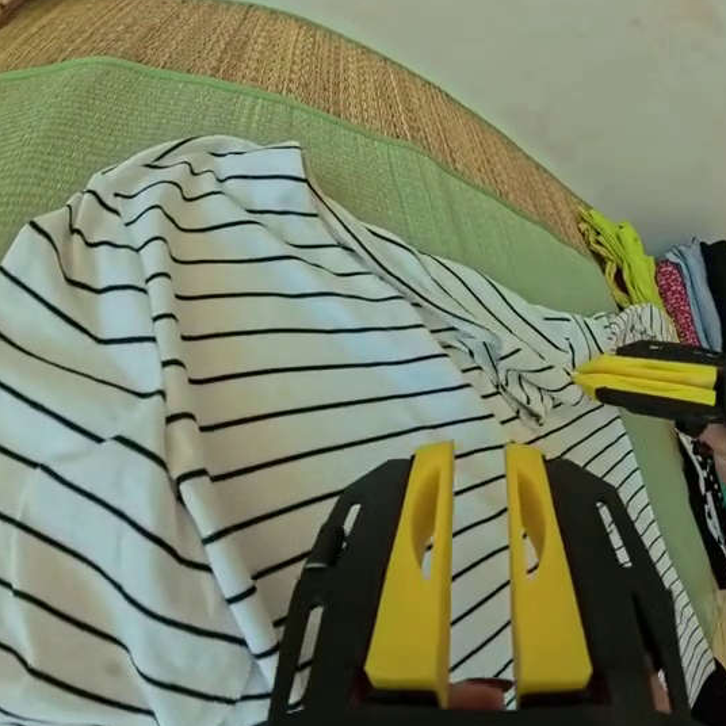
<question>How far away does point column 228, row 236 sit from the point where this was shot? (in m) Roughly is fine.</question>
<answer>0.26 meters</answer>
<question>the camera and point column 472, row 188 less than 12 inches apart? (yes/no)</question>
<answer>no</answer>
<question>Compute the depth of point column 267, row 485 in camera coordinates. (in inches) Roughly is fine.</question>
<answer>8 inches</answer>
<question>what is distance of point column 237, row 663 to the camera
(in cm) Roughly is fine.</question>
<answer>13 centimeters</answer>
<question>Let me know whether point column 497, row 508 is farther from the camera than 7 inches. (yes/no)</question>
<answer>yes</answer>
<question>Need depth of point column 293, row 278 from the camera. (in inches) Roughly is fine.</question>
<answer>11 inches</answer>
